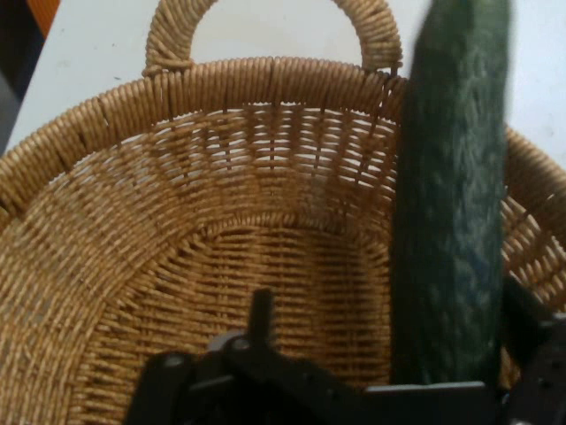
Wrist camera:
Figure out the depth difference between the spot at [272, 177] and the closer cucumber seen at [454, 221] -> 12.8 cm
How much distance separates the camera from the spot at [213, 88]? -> 25.8 cm
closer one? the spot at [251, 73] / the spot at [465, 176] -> The spot at [465, 176]
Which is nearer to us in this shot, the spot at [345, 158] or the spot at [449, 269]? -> The spot at [449, 269]
